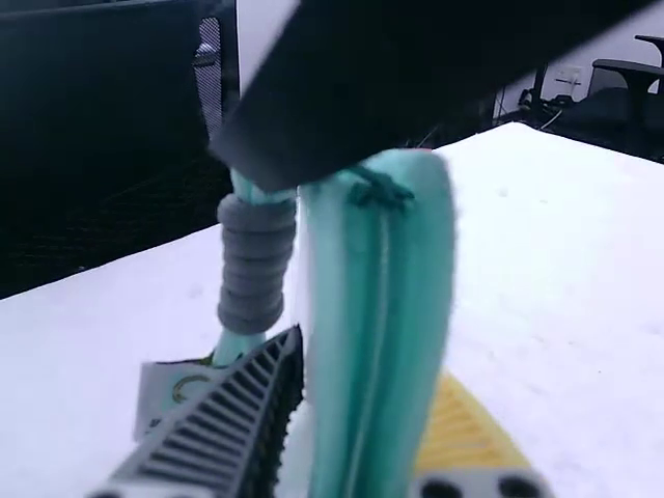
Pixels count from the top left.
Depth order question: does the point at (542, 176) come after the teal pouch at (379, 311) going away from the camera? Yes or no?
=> yes
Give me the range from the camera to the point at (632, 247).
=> 41.6cm
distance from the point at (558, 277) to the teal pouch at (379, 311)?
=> 35.3cm
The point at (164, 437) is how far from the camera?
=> 8.7cm
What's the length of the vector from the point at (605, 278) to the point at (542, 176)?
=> 16.9cm
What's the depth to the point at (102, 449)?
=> 27.6cm
